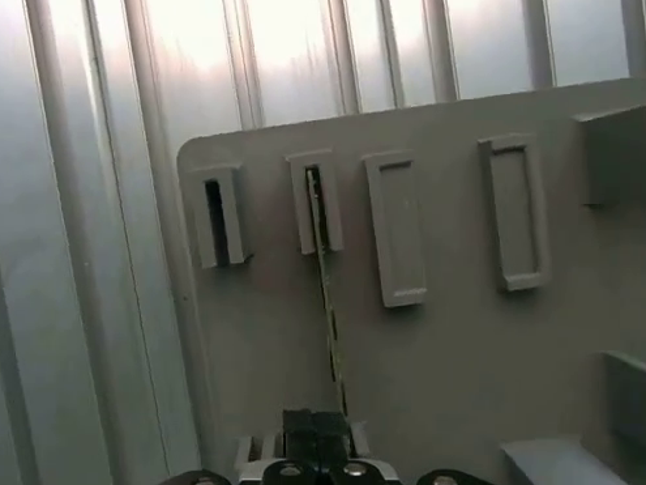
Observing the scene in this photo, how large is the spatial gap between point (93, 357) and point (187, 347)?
41mm

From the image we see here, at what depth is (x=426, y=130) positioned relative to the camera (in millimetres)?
207

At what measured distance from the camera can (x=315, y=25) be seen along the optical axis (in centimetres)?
20.7

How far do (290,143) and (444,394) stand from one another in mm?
119

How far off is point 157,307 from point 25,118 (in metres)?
0.096

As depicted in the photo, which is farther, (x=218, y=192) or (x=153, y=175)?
(x=153, y=175)

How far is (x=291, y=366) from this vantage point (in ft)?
0.697

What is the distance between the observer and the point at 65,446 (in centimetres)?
21.5

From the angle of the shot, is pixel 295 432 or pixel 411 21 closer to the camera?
pixel 295 432

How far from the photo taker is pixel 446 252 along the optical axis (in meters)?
0.211

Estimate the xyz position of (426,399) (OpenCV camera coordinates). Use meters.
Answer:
(0.042, 0.064, 0.216)

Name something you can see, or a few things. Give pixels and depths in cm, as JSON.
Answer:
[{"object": "grey holder tray", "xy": [443, 357], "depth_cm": 21.5}]

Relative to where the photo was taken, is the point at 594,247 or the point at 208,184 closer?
the point at 208,184

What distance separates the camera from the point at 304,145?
204 millimetres

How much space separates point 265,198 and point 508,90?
107mm

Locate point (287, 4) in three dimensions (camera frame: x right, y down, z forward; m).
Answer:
(-0.014, -0.096, 0.206)

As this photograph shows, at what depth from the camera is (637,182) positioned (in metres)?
0.183

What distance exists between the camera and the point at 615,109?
21.1cm
